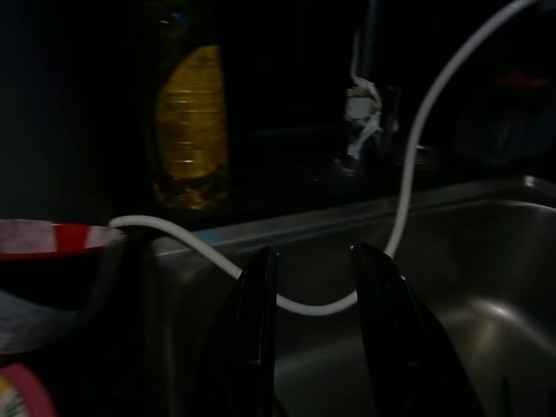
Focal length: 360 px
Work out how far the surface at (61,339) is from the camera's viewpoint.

About 211 millimeters.

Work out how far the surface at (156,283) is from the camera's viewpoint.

About 315 millimeters.

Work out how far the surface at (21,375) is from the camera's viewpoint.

About 188 millimeters.

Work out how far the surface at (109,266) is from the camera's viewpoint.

About 219 millimeters.

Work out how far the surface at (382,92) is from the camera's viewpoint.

About 374 millimeters.

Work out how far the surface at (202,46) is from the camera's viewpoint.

About 317 millimeters.

